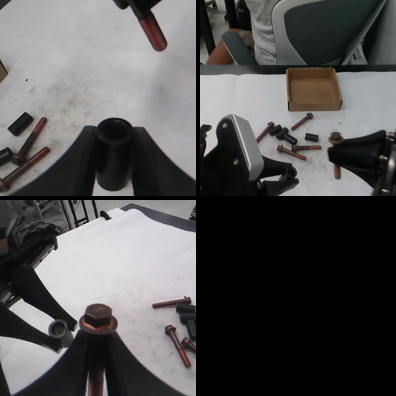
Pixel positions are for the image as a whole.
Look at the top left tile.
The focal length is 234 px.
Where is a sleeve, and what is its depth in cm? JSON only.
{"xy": [113, 164], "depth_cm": 10.6}
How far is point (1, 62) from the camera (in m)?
0.43
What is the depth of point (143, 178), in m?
0.09
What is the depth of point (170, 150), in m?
0.29
